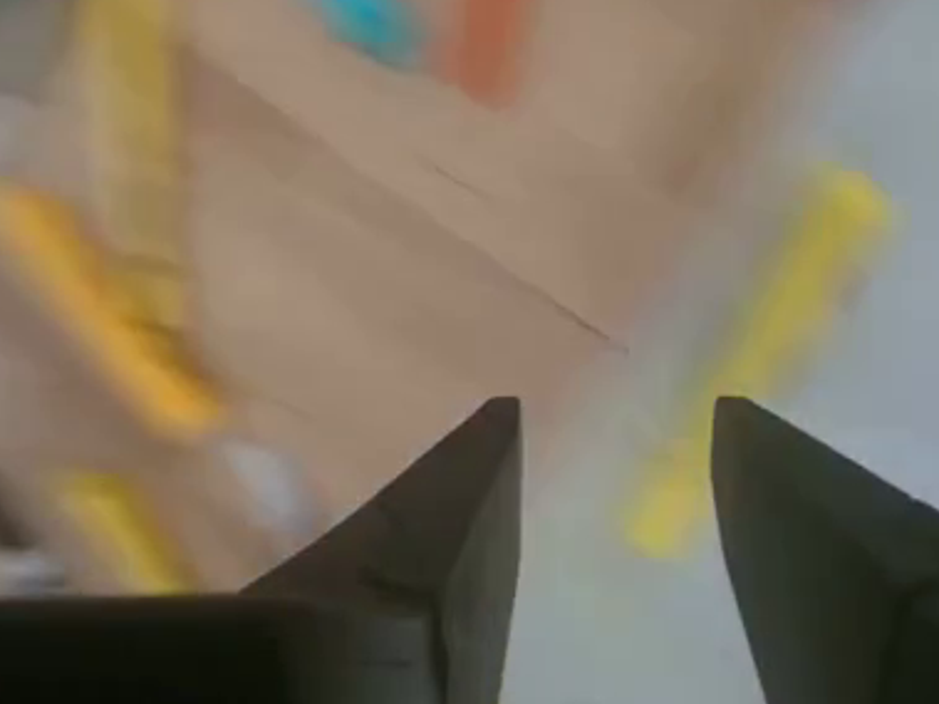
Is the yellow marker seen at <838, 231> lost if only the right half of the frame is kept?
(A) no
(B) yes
A
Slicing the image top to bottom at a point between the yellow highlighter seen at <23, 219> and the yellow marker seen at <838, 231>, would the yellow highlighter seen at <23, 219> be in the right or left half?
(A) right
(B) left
B
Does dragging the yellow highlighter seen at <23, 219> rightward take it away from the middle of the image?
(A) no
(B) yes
A
